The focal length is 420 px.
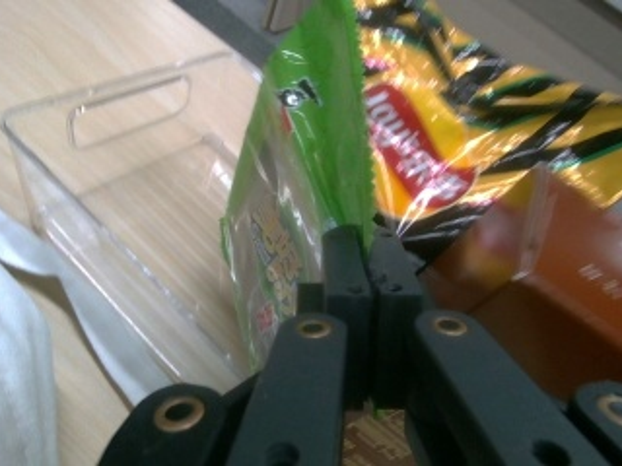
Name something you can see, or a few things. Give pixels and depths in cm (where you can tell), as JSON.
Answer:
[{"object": "yellow chip bag", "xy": [490, 117], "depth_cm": 17.3}, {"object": "green snack packet", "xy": [282, 195]}, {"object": "brown box", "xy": [607, 282], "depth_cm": 8.5}]

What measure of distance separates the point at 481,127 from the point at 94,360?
220mm

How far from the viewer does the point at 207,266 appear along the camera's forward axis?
278 mm

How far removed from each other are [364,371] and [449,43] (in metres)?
0.153

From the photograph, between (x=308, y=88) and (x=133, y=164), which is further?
(x=133, y=164)

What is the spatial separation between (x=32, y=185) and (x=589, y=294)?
239 mm

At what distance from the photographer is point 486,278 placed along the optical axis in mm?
82

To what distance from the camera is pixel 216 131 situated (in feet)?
1.155

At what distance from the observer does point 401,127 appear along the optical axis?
162mm

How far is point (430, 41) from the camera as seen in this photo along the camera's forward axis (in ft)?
0.561

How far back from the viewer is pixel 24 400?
0.149 metres

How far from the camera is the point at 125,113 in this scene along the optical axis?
32.9cm

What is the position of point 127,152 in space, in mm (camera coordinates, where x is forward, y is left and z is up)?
(309, 133, 59)

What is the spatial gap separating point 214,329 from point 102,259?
0.079m

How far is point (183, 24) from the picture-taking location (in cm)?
42.3

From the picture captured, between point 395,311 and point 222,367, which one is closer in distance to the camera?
point 395,311

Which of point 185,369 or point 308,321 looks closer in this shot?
point 308,321

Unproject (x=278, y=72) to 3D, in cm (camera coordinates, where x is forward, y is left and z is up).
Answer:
(15.5, 1.2, 5.9)
